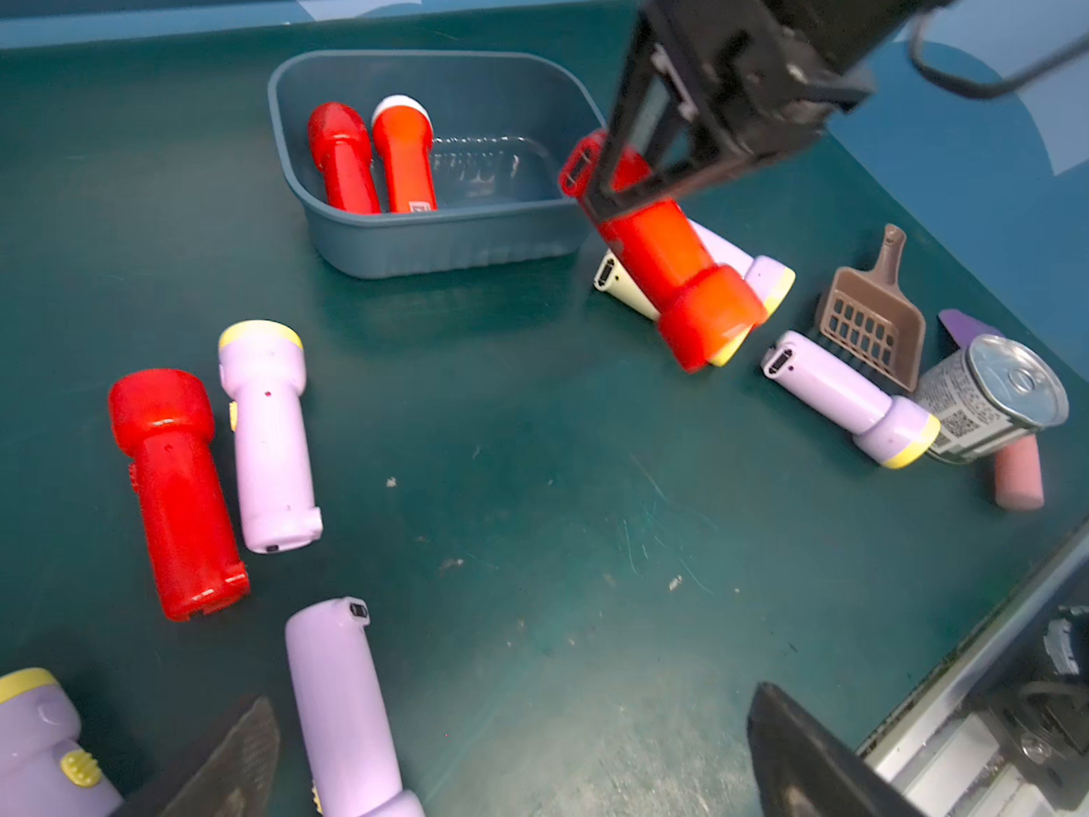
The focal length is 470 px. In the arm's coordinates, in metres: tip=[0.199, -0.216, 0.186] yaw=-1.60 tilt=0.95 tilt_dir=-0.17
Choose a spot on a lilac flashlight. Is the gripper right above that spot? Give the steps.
Lilac flashlight: at (338, 702)
Spot straight below the gripper: (443, 673)
Gap right in the picture ≈ -0.048 m
Gap up in the picture ≈ -0.009 m
Picture right, in the arm's axes = (cos(yaw), sin(yaw)) = (cos(-1.60), sin(-1.60)) = (-0.029, -1.000)
Picture up, in the arm's axes = (-sin(yaw), cos(yaw)) = (1.000, -0.029)
Move = gap right * picture right + gap up * picture up = -0.048 * (-0.029, -1.000) + (-0.009) * (1.000, -0.029) = (-0.008, 0.048) m
Target = tip + move = (0.199, -0.216) + (-0.008, 0.048) = (0.191, -0.168) m
Length of the move = sqrt((-0.008)^2 + 0.048^2) = 0.049 m
Lined up (within 0.02 m)? 0.049 >= 0.02, so no
